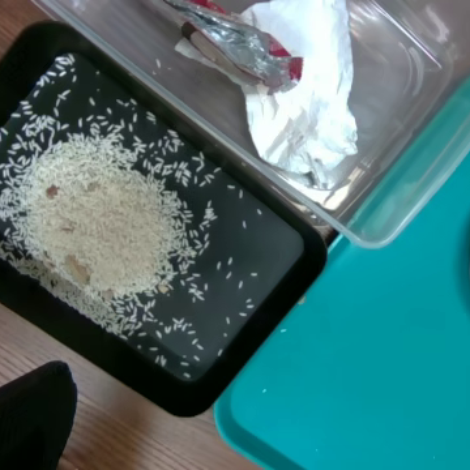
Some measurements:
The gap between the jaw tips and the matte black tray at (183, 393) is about 30.6 cm.
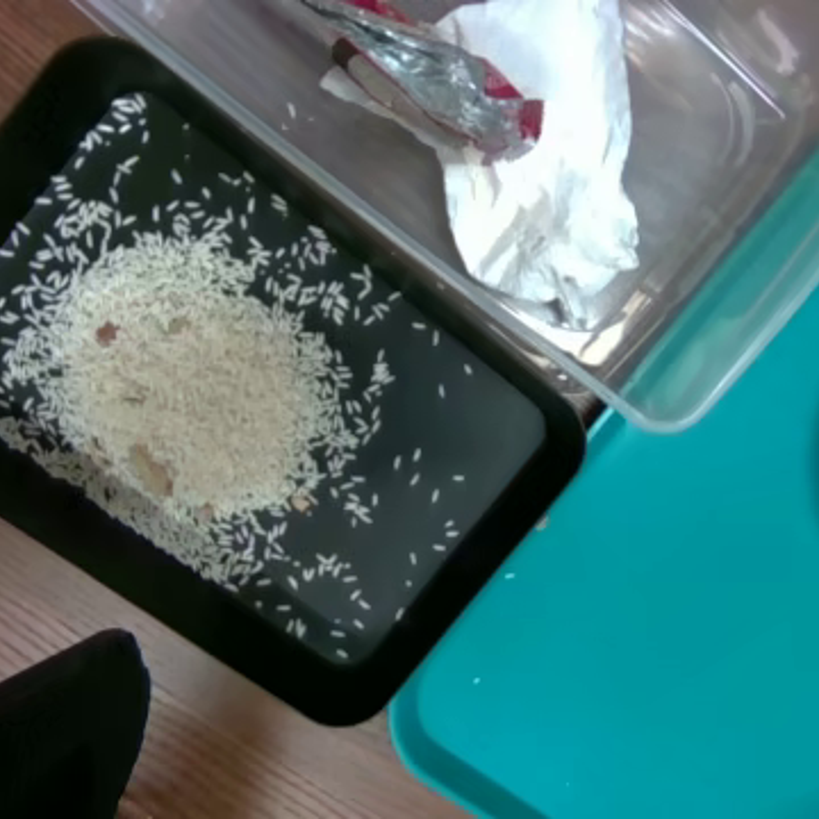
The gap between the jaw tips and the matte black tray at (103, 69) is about 33.4 cm.
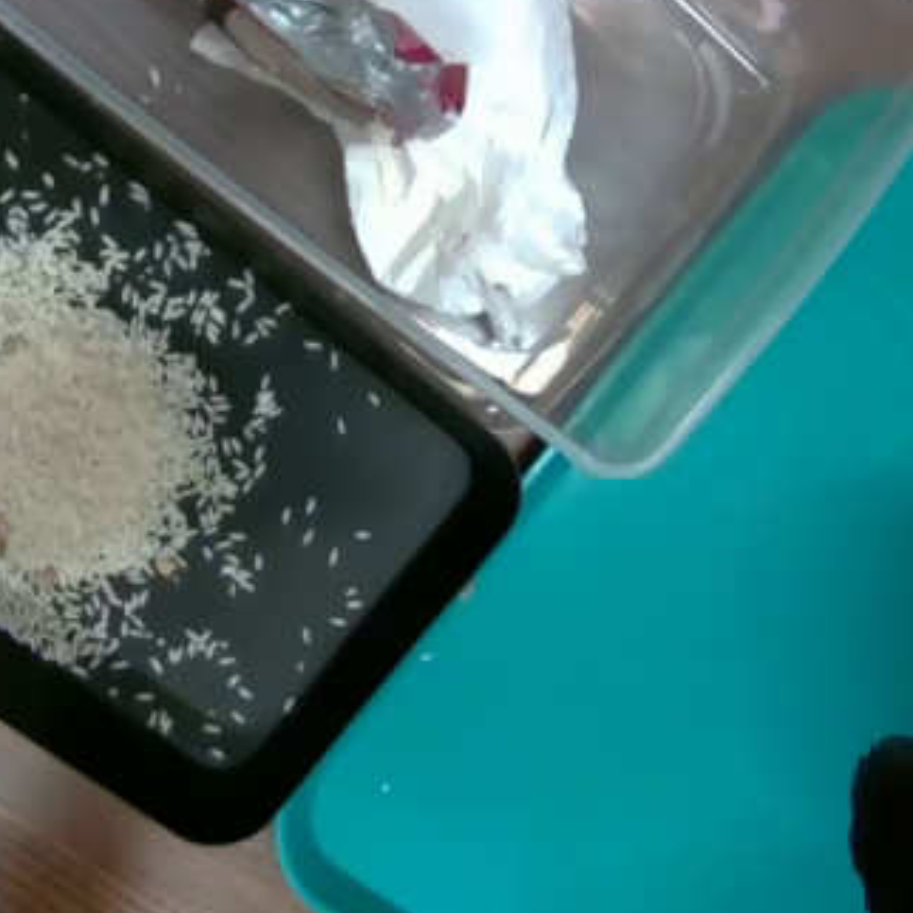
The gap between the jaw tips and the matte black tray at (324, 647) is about 28.2 cm.
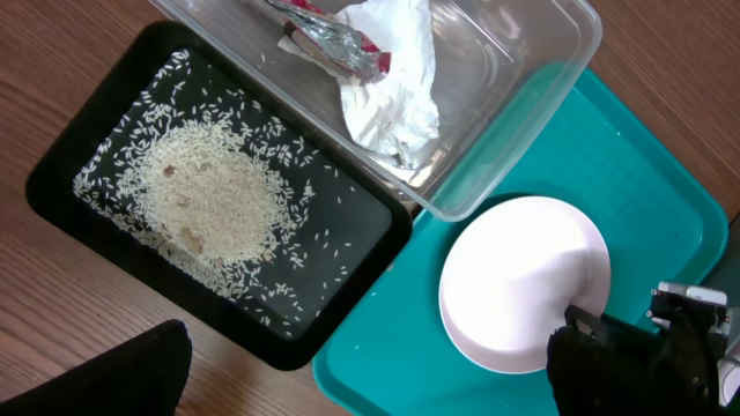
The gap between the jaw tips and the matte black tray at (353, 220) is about 27.0 cm.
